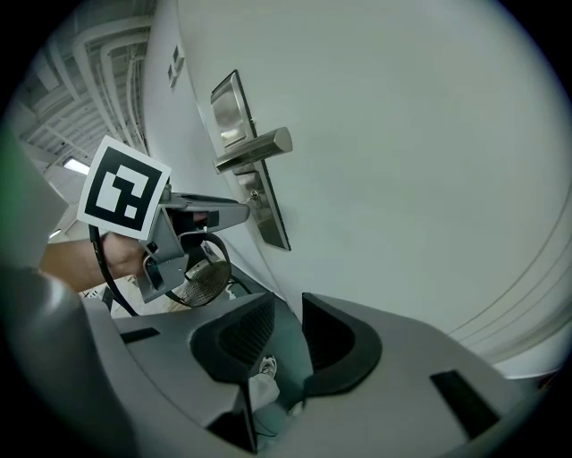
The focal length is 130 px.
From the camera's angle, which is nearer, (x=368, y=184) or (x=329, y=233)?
(x=368, y=184)

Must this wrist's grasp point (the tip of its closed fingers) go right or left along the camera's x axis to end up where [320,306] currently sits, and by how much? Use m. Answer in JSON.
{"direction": "right", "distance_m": 0.029}

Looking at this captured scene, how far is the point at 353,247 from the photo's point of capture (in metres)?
0.193

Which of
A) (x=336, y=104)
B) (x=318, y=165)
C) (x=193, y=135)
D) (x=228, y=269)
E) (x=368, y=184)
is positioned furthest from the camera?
(x=228, y=269)

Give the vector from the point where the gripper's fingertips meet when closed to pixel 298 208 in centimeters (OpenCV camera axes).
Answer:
(2.5, -8.1, 10.8)

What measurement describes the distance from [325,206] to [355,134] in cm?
9.6

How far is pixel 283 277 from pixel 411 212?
40.4cm

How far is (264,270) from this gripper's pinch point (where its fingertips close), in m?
0.671

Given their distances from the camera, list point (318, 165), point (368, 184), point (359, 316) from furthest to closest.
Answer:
point (318, 165) > point (368, 184) > point (359, 316)

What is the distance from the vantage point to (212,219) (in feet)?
0.475

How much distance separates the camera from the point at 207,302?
2.314 feet

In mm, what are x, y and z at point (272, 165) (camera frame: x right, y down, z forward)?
(-23, -92, 193)

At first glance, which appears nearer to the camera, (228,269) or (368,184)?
(368,184)

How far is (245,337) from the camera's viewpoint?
0.069 m

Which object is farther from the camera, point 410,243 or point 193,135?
point 193,135

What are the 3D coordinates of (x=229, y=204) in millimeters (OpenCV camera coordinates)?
(-77, -29, 168)

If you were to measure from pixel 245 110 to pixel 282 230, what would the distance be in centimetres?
21.4

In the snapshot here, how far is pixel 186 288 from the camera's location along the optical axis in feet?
2.803

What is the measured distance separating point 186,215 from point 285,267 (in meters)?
0.305

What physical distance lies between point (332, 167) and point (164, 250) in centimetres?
19.2

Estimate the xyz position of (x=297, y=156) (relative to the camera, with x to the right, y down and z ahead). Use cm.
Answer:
(1.2, -9.0, 16.1)

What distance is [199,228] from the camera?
139 millimetres

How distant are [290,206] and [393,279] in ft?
0.684

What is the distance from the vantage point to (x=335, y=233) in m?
0.200

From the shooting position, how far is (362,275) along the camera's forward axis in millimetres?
215

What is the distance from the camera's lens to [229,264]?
97.5 cm

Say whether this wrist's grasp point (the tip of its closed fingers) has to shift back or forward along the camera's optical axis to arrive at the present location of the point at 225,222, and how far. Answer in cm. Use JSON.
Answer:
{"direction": "forward", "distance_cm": 5.7}
